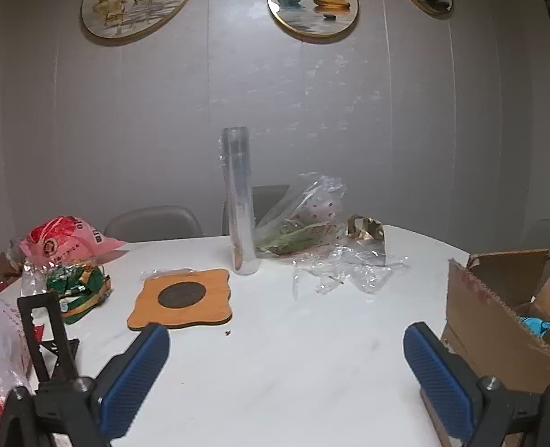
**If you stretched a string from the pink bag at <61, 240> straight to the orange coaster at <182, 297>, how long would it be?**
37.2 centimeters

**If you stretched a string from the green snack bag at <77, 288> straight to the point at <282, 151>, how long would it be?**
93.8 centimeters

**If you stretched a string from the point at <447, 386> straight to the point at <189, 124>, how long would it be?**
118.8 centimeters

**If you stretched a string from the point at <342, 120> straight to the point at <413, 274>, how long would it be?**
81.6 centimeters

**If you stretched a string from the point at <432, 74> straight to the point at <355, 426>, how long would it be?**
145.2 centimeters

